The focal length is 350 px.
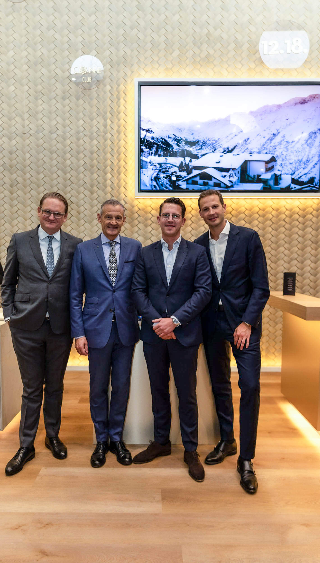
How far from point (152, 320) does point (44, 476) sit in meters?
1.26

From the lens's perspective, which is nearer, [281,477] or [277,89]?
[281,477]

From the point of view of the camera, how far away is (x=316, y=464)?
2.52 meters

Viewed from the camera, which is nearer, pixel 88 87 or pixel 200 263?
pixel 200 263

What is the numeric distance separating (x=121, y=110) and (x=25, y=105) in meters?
1.16

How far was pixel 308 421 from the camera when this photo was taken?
310 centimetres

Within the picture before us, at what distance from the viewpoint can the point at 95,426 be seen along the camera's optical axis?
2562mm

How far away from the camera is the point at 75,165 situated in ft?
14.0

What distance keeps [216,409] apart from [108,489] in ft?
3.06

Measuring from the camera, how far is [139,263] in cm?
241

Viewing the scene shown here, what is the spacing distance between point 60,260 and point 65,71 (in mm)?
2964

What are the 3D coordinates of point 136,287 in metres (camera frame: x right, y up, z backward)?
(-0.16, -0.04, -2.37)

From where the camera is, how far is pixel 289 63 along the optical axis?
4.08 meters

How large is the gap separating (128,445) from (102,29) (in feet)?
14.7

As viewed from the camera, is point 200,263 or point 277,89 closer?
point 200,263

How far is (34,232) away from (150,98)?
2.58 meters

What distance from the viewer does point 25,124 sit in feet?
14.0

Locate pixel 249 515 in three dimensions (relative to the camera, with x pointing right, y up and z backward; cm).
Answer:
(51, -132, -198)

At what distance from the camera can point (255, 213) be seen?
4.34 meters

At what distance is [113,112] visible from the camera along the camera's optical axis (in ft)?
13.8

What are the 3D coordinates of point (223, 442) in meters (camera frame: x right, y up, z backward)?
(0.47, -1.19, -2.58)
